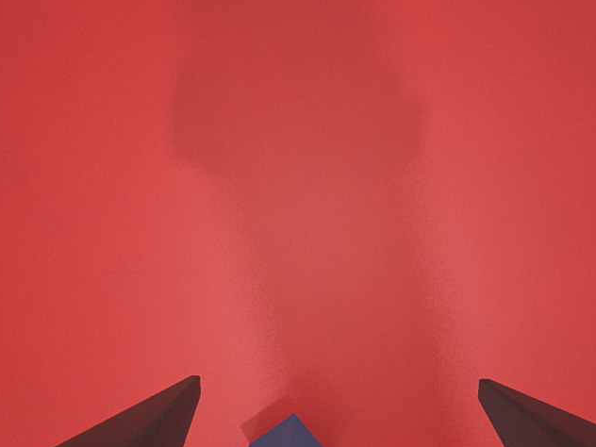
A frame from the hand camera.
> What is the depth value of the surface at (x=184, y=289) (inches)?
9.5 inches
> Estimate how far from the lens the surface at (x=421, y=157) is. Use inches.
8.7 inches
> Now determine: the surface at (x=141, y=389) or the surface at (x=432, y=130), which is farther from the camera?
the surface at (x=141, y=389)
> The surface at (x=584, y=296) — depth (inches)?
9.0 inches
